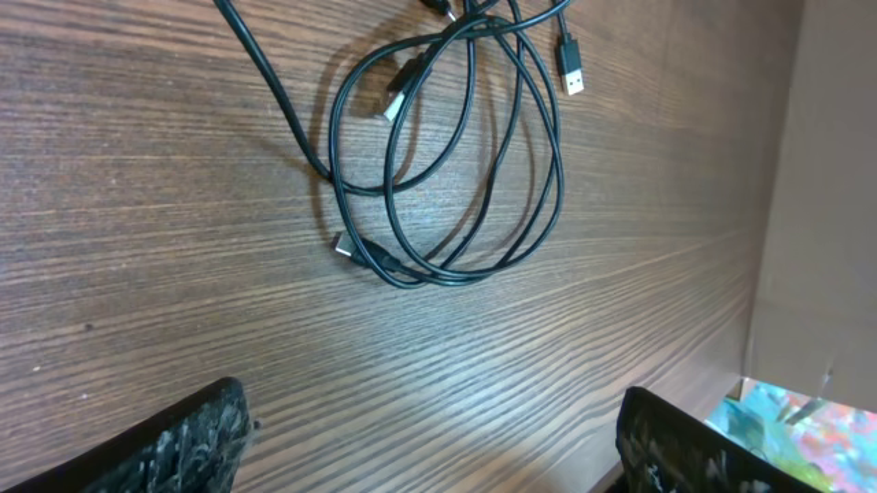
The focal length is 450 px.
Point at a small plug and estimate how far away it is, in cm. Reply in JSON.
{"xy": [567, 47], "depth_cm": 26.1}
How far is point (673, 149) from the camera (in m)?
0.404
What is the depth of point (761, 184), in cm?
64.2
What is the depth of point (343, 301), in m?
0.190
